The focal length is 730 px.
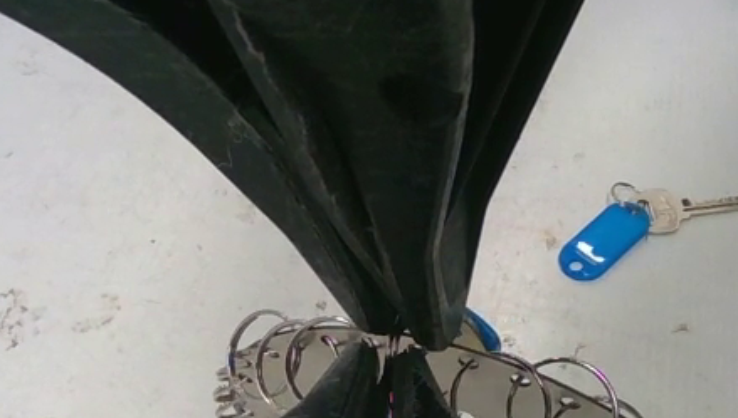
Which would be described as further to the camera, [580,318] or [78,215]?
[78,215]

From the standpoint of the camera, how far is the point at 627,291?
0.305m

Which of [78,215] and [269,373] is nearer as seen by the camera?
[269,373]

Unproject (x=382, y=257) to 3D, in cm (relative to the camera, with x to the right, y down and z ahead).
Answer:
(0.2, 0.8, 11.3)

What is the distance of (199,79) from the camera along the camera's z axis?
0.085 m

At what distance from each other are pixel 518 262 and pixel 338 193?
0.784 ft

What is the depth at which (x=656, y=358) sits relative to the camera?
11.11 inches

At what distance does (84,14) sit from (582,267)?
0.896 ft

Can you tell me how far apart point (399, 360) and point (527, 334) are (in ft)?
0.598

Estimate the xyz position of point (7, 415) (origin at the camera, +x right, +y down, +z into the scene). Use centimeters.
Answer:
(-16.2, 9.3, 32.8)

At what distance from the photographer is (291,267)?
0.351m

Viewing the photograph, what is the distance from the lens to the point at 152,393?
32.1cm

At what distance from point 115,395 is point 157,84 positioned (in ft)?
0.880

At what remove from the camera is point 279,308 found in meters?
0.337

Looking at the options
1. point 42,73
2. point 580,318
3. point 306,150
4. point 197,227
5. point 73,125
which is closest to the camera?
point 306,150

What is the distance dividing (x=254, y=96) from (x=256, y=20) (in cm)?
2.1

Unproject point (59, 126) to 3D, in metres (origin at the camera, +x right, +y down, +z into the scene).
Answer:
(-0.187, -0.049, 0.460)

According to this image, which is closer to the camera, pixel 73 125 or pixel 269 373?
pixel 269 373

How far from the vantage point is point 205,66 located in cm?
8.2

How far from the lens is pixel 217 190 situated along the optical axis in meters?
0.396

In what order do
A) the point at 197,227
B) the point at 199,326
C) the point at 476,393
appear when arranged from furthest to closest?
the point at 197,227 > the point at 199,326 > the point at 476,393

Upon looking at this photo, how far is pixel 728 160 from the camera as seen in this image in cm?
34.0
